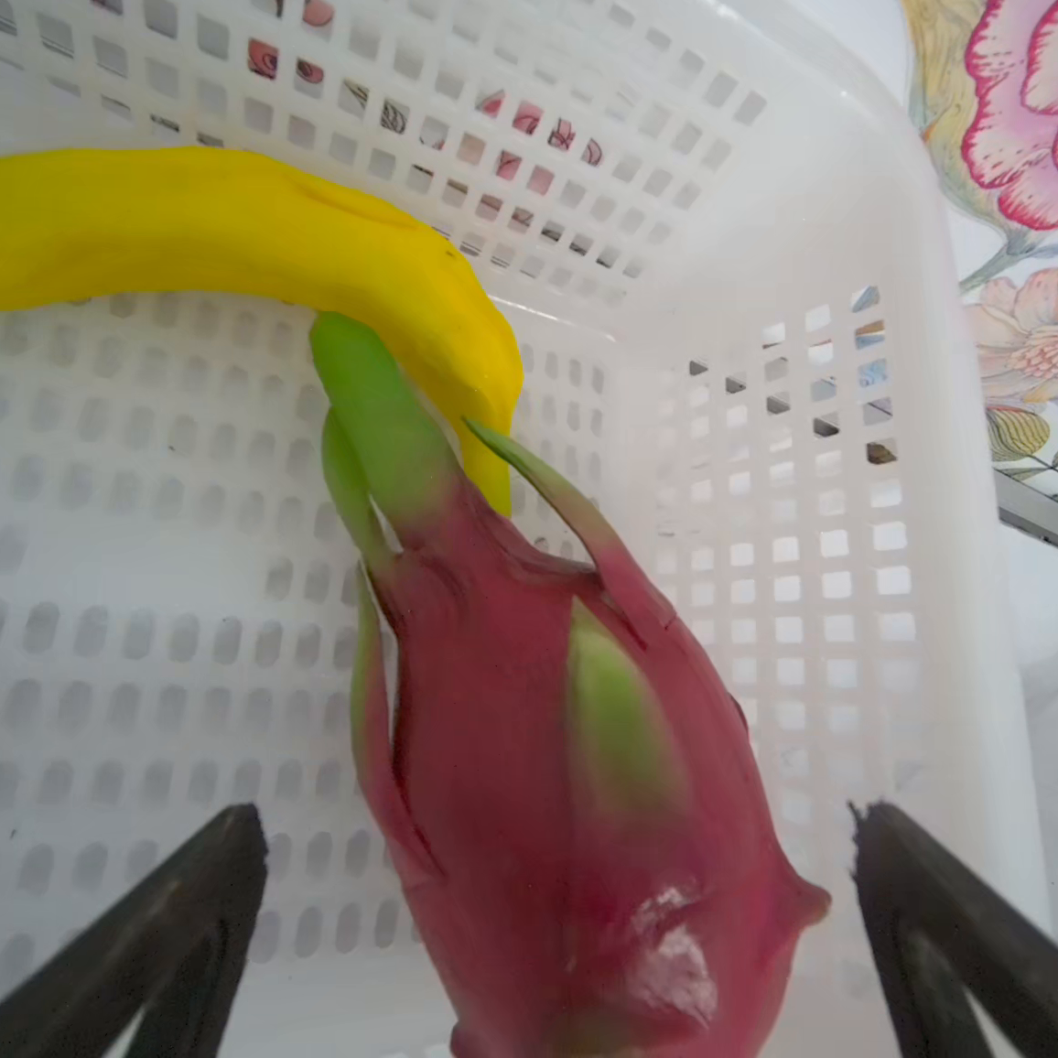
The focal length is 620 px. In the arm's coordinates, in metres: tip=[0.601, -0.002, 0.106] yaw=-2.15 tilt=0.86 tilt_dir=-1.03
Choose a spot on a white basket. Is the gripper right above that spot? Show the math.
White basket: at (24, 560)
Spot straight below the gripper: (547, 836)
Gap right in the picture ~ -0.094 m
Gap up in the picture ~ 0.047 m
Picture right, in the arm's axes = (cos(yaw), sin(yaw)) = (cos(-2.15), sin(-2.15)) = (-0.547, -0.837)
Picture up, in the arm's axes = (-sin(yaw), cos(yaw)) = (0.837, -0.547)
Move = gap right * picture right + gap up * picture up = -0.094 * (-0.547, -0.837) + 0.047 * (0.837, -0.547) = (0.091, 0.053) m
Goal = tip + move = (0.601, -0.002) + (0.091, 0.053) = (0.692, 0.051) m
Length of the move = sqrt(0.091**2 + 0.053**2) = 0.105 m
Lined up (within 0.02 m)? 0.105 >= 0.02, so no
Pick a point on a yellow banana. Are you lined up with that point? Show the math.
Yellow banana: at (17, 232)
Spot straight below the gripper: (547, 836)
Gap right in the picture ~ -0.099 m
Gap up in the picture ~ 0.106 m
Picture right, in the arm's axes = (cos(yaw), sin(yaw)) = (cos(-2.15), sin(-2.15)) = (-0.547, -0.837)
Picture up, in the arm's axes = (-sin(yaw), cos(yaw)) = (0.837, -0.547)
Move = gap right * picture right + gap up * picture up = -0.099 * (-0.547, -0.837) + 0.106 * (0.837, -0.547) = (0.143, 0.025) m
Goal = tip + move = (0.601, -0.002) + (0.143, 0.025) = (0.744, 0.023) m
Length of the move = sqrt(0.143**2 + 0.025**2) = 0.145 m
Lined up (within 0.02 m)? 0.145 >= 0.02, so no
